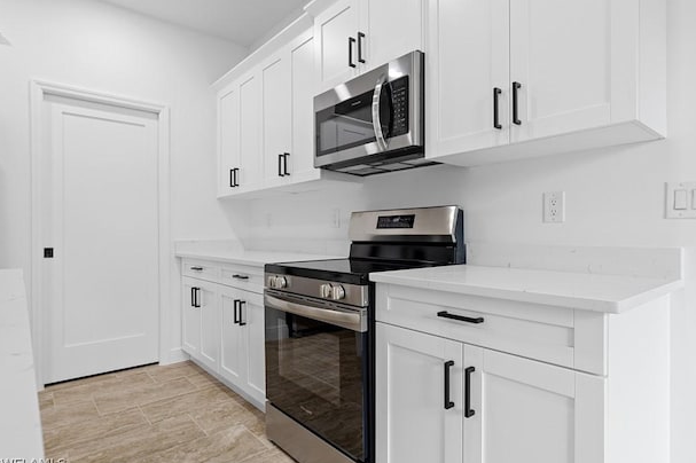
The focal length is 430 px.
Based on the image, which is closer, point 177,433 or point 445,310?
point 445,310

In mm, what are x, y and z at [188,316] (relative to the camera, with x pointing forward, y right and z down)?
(3379, -1240, 666)

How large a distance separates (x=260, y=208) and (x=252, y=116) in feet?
2.90

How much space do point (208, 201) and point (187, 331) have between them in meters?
1.10

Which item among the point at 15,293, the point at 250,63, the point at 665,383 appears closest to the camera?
the point at 15,293

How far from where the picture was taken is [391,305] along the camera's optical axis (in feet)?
5.12

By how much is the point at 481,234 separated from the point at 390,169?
0.61 meters

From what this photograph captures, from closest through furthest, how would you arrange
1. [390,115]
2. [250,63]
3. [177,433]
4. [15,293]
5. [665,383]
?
[15,293] < [665,383] < [390,115] < [177,433] < [250,63]

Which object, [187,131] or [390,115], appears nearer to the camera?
[390,115]

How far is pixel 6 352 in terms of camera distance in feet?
1.96

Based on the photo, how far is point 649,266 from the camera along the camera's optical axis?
1.43 metres

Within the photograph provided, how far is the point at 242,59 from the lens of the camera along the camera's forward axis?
3.94 m

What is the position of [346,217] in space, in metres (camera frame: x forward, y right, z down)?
(2.72, -0.01, -0.09)

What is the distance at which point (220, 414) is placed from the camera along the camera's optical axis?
8.15 ft

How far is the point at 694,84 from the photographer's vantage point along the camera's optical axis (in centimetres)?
136

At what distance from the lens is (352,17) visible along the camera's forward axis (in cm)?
208

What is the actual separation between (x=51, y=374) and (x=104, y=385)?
0.39m

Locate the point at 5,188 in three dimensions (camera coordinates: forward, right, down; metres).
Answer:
(2.81, -2.20, -0.28)

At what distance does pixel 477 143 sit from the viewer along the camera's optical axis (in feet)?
5.17

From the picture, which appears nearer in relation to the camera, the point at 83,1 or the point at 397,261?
the point at 397,261

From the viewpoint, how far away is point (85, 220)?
10.4 feet

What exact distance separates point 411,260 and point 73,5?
9.89 feet

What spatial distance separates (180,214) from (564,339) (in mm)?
3171
